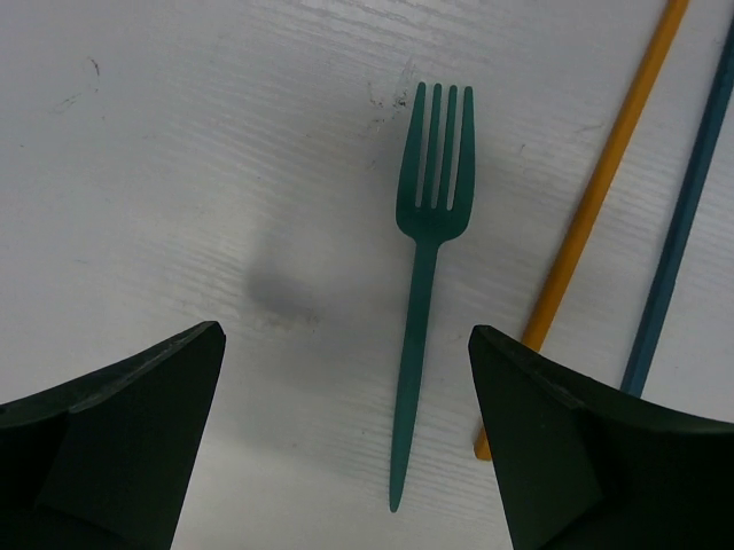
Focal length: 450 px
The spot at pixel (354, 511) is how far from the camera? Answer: 0.208 m.
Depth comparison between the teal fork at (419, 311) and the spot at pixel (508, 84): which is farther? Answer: The teal fork at (419, 311).
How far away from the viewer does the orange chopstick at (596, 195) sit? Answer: 0.146 m.
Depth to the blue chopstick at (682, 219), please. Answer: 0.149 m.
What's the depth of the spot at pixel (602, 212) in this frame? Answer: 0.151 m.
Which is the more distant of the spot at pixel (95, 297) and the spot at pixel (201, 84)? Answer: The spot at pixel (95, 297).
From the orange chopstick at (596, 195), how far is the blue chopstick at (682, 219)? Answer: 0.031 m.
